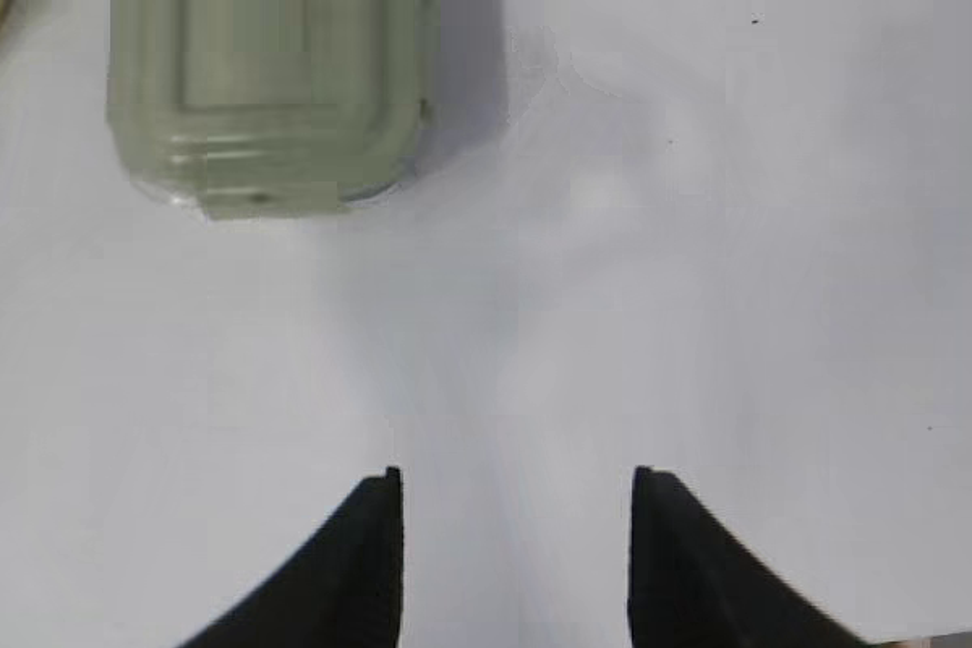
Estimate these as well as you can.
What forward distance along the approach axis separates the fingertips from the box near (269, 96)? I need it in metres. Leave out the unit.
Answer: 0.172
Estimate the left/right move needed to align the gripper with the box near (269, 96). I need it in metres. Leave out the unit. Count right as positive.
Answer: -0.075
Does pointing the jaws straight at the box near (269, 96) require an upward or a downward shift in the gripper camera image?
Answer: up
